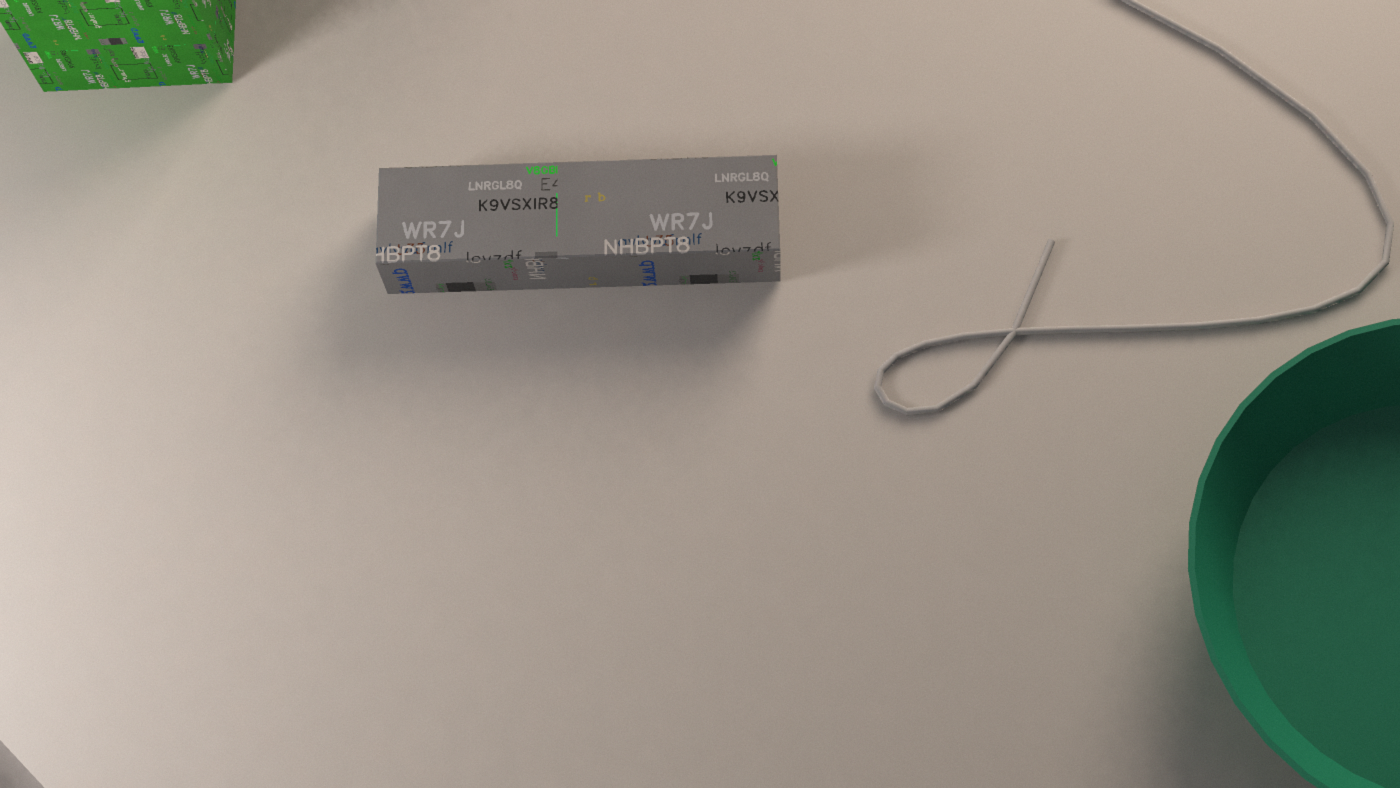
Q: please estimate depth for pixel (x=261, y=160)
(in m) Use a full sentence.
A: Pixel (x=261, y=160) is at a depth of 1.124 meters.
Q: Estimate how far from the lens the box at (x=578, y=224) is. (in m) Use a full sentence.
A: The z-distance from the camera to the box at (x=578, y=224) is 1.065 meters.
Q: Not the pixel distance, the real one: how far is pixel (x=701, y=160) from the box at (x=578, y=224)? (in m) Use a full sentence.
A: A straight line from pixel (x=701, y=160) to the box at (x=578, y=224) would be 0.066 meters long.
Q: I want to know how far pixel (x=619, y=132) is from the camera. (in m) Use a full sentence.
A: In camera coordinates, pixel (x=619, y=132) has a depth of 1.123 meters.
